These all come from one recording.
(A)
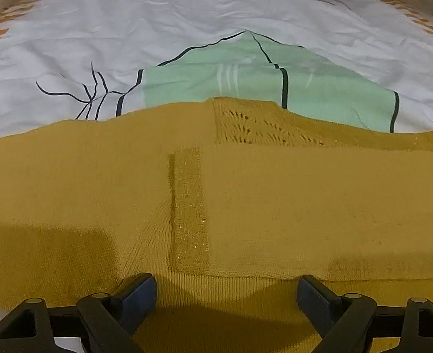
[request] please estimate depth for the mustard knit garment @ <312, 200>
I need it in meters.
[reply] Around 0.16 m
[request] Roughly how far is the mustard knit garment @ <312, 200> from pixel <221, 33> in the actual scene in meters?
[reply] Around 0.24 m
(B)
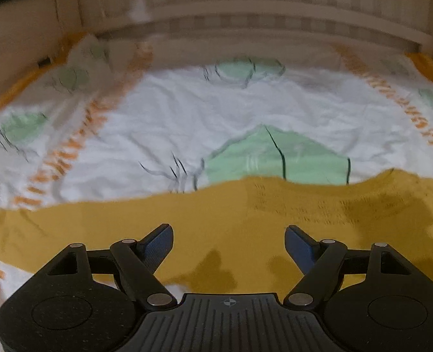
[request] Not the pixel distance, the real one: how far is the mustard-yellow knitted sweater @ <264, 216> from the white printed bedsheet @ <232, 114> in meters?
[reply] Around 0.27 m
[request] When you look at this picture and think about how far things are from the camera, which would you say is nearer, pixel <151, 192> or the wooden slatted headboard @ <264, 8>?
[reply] Pixel <151, 192>
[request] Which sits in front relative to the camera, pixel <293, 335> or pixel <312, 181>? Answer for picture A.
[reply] Pixel <293, 335>
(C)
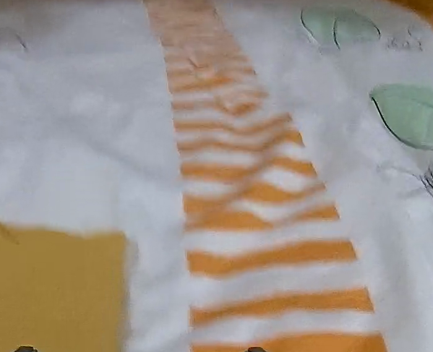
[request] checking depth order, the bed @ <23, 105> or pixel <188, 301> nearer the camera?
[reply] Pixel <188, 301>
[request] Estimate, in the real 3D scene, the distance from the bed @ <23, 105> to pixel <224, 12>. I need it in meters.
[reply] Around 0.33 m
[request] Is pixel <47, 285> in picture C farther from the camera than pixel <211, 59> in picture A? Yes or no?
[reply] No
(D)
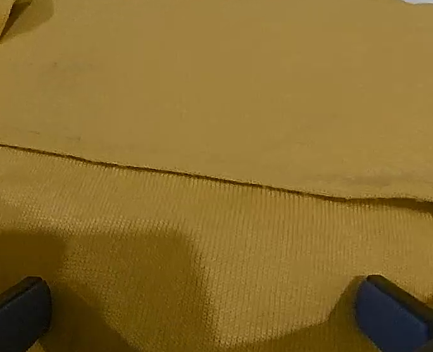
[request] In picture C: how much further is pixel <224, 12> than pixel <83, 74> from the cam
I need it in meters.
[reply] Around 0.18 m
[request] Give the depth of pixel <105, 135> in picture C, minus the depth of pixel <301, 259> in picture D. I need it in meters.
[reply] 0.20 m
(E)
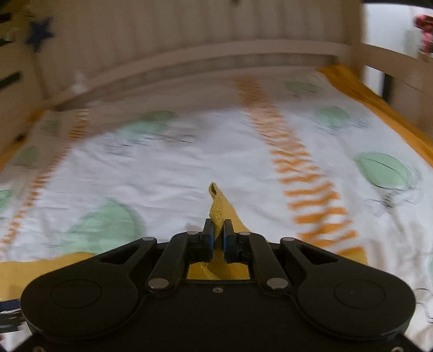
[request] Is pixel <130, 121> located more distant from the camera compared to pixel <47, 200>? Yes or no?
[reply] Yes
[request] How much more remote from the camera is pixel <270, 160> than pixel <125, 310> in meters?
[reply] Around 0.36 m
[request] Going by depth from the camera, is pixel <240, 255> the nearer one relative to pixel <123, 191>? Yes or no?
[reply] Yes
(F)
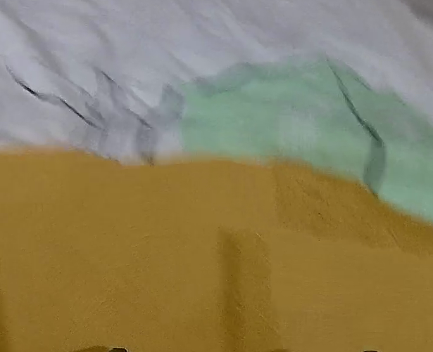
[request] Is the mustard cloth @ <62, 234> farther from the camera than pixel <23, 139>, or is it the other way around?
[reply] Pixel <23, 139>
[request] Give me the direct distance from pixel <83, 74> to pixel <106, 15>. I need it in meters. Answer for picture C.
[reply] Around 0.20 m
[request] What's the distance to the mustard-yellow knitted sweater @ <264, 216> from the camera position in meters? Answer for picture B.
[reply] Around 0.28 m
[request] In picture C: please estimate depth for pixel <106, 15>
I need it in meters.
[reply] Around 0.58 m
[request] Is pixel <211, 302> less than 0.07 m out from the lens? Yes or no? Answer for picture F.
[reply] No
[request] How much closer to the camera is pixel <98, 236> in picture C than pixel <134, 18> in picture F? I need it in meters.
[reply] 0.11 m
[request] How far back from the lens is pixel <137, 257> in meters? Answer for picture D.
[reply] Around 0.14 m
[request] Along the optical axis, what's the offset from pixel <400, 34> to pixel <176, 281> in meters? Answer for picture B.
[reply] Around -0.50 m
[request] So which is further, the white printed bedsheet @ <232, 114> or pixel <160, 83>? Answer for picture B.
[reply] Pixel <160, 83>
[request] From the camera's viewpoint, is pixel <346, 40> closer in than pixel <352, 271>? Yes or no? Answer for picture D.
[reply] No
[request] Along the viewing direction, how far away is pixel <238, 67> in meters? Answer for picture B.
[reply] Around 0.69 m
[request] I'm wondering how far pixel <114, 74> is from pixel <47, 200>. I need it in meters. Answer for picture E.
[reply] Around 0.70 m
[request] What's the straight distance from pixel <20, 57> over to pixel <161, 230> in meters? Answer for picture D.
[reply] Around 0.12 m
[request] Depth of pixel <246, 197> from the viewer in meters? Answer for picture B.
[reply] Around 0.31 m
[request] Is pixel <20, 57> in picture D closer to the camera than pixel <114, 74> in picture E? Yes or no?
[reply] Yes
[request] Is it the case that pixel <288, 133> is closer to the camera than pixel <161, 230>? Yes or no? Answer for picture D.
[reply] No
